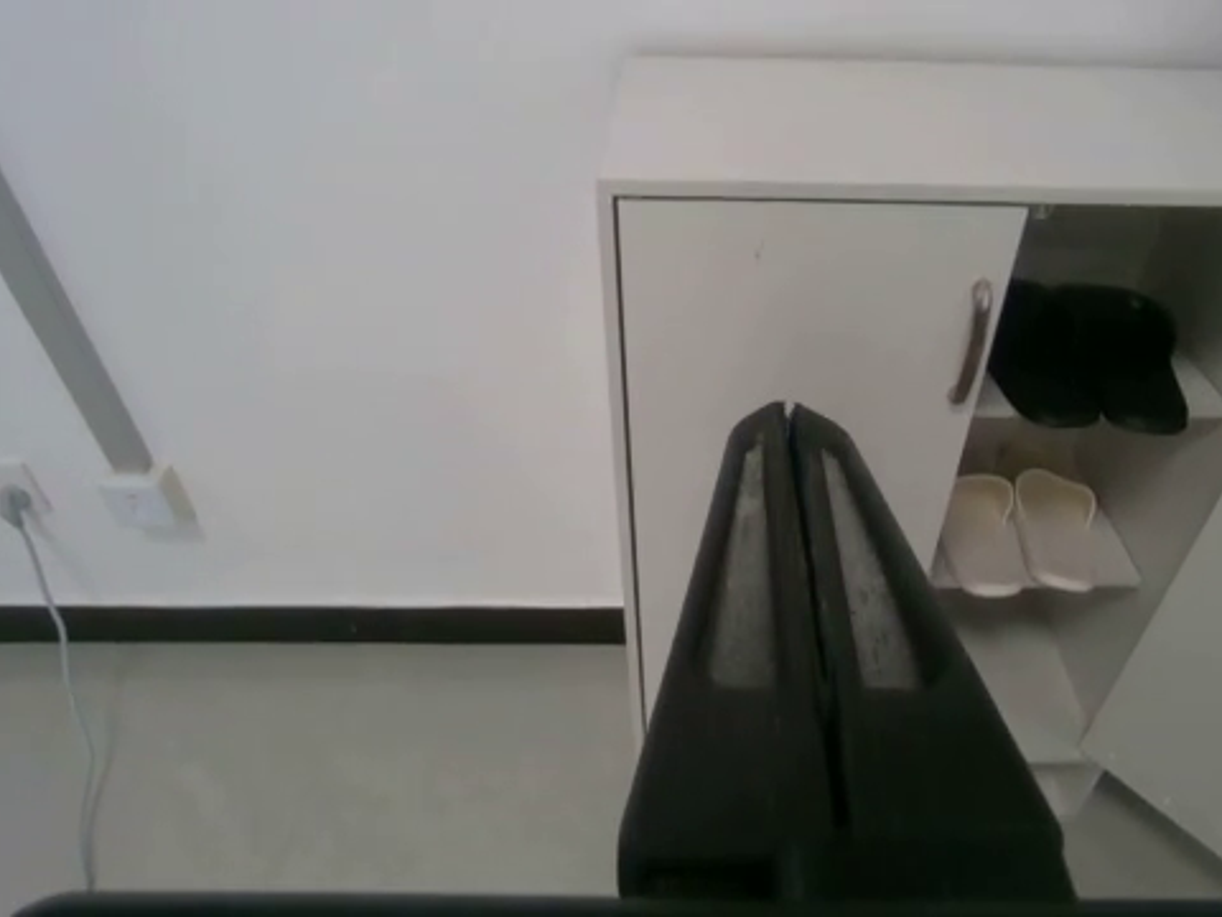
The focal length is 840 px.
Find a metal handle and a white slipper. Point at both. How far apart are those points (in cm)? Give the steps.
Metal handle: at (981, 289), depth ~ 54.8 cm
White slipper: at (1055, 497), depth ~ 92.0 cm
Difference across the image ~ 24.8 cm
Depth difference = 92.0 - 54.8 = 37.2 cm
Total distance = sqrt(difference across the image**2 + depth difference**2) = sqrt(24.8**2 + 37.2**2) = 44.7 cm
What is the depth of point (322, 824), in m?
1.023
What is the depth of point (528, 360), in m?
0.913
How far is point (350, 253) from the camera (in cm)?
83.2
